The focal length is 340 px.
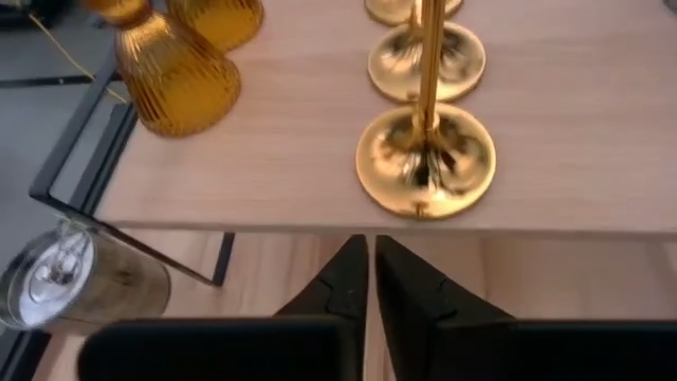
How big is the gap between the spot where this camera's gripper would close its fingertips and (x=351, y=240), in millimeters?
14

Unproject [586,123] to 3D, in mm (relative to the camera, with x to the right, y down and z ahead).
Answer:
(121, -35, 168)

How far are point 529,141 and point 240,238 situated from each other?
263 millimetres

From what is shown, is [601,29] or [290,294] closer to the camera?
[601,29]

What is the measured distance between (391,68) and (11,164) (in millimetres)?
1895

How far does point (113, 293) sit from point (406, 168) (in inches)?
9.52

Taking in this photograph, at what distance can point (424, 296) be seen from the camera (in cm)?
6.6

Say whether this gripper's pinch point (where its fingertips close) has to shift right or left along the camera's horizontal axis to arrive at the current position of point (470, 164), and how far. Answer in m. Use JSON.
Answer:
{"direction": "right", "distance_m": 0.049}

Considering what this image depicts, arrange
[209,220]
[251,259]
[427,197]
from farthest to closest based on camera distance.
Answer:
[251,259], [209,220], [427,197]

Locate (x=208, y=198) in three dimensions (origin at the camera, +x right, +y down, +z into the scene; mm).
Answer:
(-71, 3, 183)

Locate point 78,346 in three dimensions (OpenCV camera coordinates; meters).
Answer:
(-0.239, 0.139, 0.308)

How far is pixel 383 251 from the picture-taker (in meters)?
0.092

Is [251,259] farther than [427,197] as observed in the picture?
Yes

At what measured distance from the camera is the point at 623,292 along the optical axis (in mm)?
259

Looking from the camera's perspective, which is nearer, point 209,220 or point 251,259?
point 209,220

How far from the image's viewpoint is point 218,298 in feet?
1.012

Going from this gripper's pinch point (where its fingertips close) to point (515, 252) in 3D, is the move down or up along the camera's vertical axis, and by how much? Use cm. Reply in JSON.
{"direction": "down", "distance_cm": 3.0}

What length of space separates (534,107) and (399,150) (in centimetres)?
7.8

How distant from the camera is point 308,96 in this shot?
0.207 metres

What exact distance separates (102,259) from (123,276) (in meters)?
0.023

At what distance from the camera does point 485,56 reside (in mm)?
196

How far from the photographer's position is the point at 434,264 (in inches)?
11.53

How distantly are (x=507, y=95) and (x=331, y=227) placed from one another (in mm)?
118

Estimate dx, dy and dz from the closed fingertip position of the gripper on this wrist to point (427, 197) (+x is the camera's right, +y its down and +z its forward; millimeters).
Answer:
(29, -17, 46)

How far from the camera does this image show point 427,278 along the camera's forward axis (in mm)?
74

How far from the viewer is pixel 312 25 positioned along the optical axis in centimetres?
23.9

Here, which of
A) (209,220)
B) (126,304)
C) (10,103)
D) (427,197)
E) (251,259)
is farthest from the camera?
(10,103)
